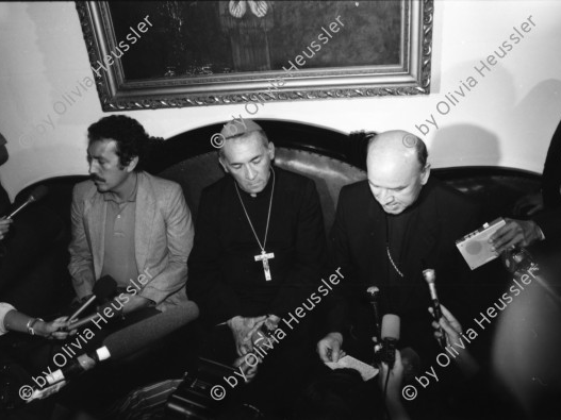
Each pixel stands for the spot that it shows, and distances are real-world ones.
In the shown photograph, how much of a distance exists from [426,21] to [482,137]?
3.25ft

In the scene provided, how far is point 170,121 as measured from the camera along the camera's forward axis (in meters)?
3.33

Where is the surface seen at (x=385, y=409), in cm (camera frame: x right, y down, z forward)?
(48, 90, 182)

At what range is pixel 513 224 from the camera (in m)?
2.26

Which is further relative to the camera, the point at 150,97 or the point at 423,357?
the point at 150,97

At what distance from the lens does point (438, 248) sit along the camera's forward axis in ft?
8.32

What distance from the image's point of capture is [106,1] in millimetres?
2960

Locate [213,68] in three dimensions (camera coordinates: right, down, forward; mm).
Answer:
(-513, -1084, 3088)

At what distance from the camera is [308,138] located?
3.09m

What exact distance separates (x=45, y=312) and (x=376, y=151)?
268 cm

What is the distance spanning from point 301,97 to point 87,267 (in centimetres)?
208

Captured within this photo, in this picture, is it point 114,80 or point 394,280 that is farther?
point 114,80

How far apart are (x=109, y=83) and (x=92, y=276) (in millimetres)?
1518

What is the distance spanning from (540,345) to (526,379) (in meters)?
0.20

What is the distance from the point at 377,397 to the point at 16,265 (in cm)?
262

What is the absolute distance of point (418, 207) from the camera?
2.49 m

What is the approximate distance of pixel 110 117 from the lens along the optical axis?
2.94 m

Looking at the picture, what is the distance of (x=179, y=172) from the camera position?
10.6 ft

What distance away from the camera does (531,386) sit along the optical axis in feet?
6.48

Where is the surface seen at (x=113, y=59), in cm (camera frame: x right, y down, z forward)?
(-129, -116, 310)
